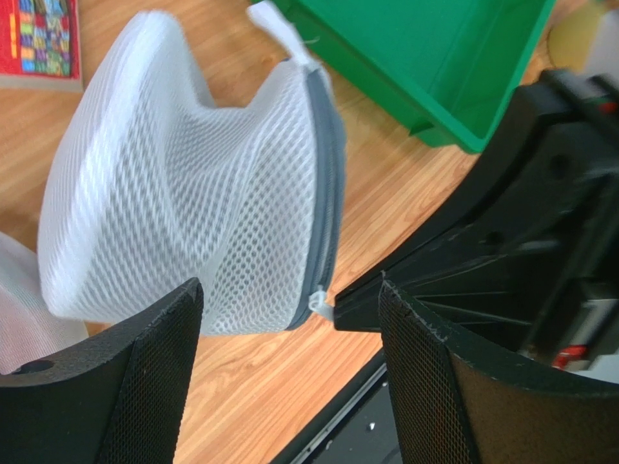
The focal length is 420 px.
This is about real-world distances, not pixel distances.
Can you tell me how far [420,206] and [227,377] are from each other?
23.2 centimetres

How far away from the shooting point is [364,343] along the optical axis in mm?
375

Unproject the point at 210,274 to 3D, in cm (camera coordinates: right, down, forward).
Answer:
(-4.3, 1.8, 17.8)

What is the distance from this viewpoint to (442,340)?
0.092 m

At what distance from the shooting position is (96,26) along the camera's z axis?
28.5cm

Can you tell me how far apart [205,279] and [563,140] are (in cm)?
13.9

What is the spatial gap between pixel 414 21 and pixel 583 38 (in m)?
0.191

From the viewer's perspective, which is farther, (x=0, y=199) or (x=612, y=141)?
(x=0, y=199)

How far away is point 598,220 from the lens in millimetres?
125

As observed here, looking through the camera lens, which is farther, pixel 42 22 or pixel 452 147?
pixel 452 147

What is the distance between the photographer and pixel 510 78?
370mm

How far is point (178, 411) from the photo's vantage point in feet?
0.379

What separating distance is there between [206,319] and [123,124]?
3.55 inches

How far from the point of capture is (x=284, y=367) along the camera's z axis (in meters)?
0.342

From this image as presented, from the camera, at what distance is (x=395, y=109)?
37.1 centimetres

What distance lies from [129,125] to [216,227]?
2.04 inches

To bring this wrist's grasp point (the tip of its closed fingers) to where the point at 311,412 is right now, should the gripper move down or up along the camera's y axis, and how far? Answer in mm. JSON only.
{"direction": "down", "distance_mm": 132}

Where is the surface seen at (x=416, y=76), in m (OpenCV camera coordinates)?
(0.101, -0.148, 0.402)

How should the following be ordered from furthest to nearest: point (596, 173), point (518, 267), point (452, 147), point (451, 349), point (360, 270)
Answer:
point (452, 147) → point (360, 270) → point (518, 267) → point (596, 173) → point (451, 349)

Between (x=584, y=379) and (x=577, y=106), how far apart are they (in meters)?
0.099

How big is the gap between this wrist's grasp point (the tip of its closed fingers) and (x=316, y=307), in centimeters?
4.5

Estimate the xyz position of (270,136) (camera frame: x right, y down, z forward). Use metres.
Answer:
(-0.016, -0.039, 0.173)

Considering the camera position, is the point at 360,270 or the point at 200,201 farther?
the point at 360,270

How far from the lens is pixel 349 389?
368 mm

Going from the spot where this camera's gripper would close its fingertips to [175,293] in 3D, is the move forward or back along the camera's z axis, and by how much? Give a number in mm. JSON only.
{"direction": "back", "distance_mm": 24}

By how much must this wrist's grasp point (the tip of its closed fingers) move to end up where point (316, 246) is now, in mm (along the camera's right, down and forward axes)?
(10, -14, 31)

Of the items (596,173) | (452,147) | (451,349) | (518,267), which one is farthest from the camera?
(452,147)
